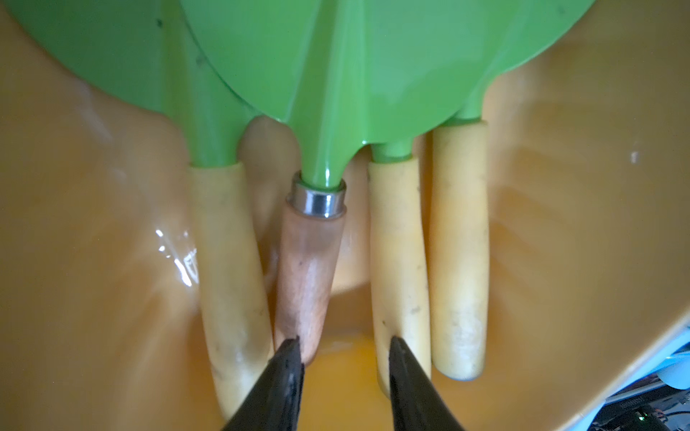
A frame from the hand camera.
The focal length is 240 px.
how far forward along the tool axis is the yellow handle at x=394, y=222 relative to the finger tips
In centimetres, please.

0.6 cm.

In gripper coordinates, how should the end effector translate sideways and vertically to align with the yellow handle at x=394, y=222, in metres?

Right 0.016 m, then up 0.051 m.

